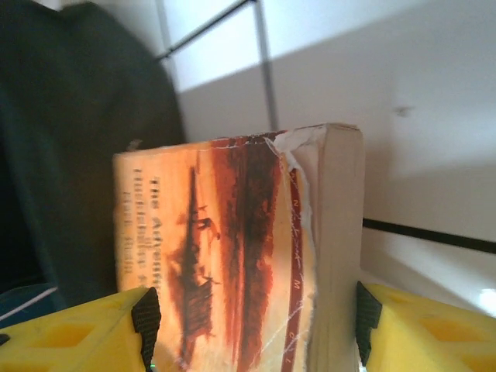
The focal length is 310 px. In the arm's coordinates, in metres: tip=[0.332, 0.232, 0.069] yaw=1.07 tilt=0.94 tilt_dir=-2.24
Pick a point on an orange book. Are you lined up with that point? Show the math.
Orange book: at (232, 256)
Going straight down, the gripper lands at: (265, 296)
Error right in the image ≈ -0.018 m
Error up in the image ≈ 0.006 m
Image right, in the arm's axes = (cos(yaw), sin(yaw)) = (cos(1.07), sin(1.07)) = (0.480, 0.877)
Image up, in the arm's axes = (-sin(yaw), cos(yaw)) = (-0.877, 0.480)
Move = error right · image right + error up · image up = -0.018 · (0.480, 0.877) + 0.006 · (-0.877, 0.480) = (-0.014, -0.013) m
New position = tip + move = (0.332, 0.232) + (-0.014, -0.013) = (0.318, 0.219) m
Distance to move = √((-0.014)² + (-0.013)²) = 0.019 m
Lined up (within 0.02 m)? 0.019 < 0.02, so yes
